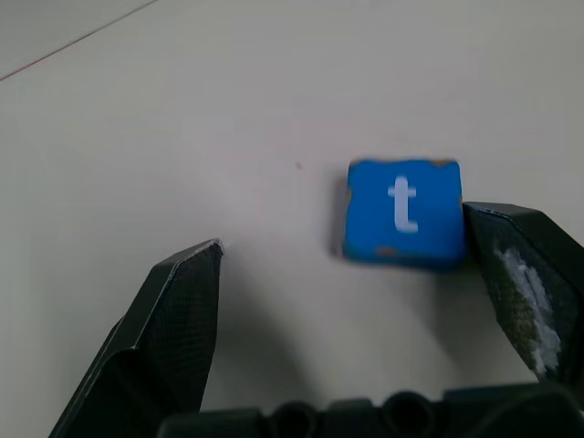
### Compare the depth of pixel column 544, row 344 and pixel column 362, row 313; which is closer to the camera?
That would be pixel column 544, row 344.

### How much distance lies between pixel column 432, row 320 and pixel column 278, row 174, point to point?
roughly 63 millimeters

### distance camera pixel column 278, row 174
About 118 millimeters from the camera.

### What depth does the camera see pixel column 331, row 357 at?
92 millimeters or so.

